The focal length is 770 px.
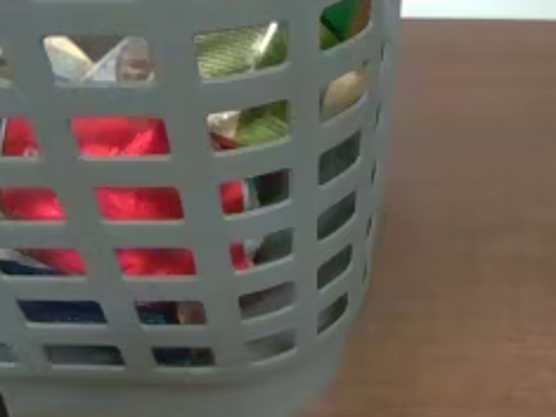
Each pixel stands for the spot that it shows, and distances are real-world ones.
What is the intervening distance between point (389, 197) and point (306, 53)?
0.718 feet

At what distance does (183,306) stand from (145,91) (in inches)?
3.51

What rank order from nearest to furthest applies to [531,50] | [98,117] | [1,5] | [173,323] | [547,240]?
[1,5] → [98,117] → [173,323] → [547,240] → [531,50]

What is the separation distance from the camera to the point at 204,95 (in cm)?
19.6

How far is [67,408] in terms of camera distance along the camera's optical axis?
31.0 cm

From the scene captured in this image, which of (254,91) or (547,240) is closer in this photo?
(254,91)

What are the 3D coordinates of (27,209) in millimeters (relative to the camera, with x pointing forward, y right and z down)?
(238, -70, 0)

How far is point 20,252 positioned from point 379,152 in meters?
0.12

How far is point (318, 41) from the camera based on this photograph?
19.6 centimetres

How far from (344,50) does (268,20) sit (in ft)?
0.10

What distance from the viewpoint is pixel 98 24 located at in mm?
184

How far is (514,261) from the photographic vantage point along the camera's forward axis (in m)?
0.36

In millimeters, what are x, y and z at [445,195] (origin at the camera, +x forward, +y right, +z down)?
(404, 90, -7)

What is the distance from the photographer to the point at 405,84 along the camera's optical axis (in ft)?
1.66

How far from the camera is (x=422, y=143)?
0.45m

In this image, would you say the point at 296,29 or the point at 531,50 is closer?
the point at 296,29

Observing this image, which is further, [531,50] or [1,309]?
[531,50]

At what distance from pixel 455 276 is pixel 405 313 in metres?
0.03

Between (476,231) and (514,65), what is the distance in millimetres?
191

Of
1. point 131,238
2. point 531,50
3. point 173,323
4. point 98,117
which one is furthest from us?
point 531,50

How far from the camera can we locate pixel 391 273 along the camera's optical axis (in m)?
0.36

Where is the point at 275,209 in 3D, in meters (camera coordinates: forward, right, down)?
(0.231, 0.000, 0.000)

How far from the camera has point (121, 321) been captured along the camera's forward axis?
26.3 centimetres
